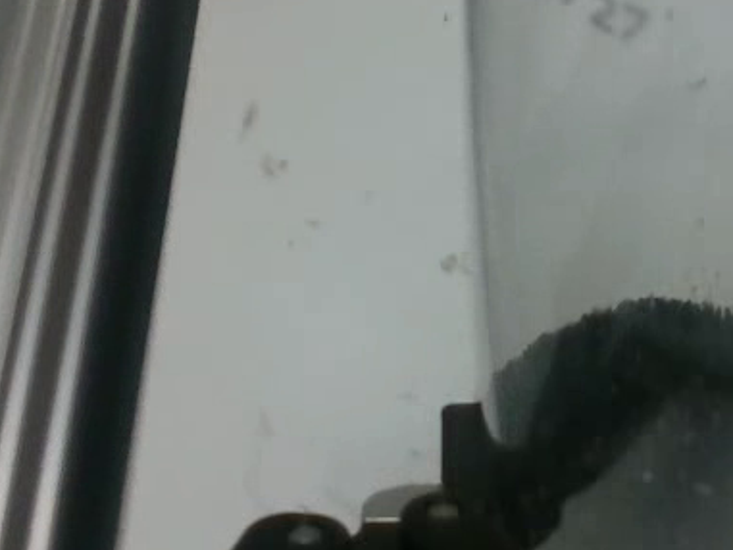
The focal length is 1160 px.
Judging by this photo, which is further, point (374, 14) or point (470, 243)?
point (374, 14)

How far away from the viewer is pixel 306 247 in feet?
1.603

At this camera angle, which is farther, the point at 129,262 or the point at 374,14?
the point at 129,262

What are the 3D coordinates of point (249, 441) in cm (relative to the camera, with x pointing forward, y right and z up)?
(45.8, -4.5, -6.5)

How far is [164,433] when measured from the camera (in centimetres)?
48.5

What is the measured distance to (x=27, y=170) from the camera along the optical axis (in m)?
0.671

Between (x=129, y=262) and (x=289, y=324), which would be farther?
(x=129, y=262)

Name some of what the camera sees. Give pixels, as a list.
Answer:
- dark grains (651,370)
- jar (708,175)

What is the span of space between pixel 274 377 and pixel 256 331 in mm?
26

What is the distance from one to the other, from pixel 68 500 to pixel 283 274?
162 mm

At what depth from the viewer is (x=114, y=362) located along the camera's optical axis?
0.611 meters

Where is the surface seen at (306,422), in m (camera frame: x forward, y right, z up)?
(0.447, -0.022, -0.056)

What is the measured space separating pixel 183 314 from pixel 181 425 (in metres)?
0.054

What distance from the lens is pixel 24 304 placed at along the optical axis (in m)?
0.620

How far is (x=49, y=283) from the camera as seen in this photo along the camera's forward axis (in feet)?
2.055

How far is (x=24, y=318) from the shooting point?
616 mm

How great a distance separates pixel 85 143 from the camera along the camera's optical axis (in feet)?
2.265

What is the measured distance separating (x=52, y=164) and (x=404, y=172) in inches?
10.92
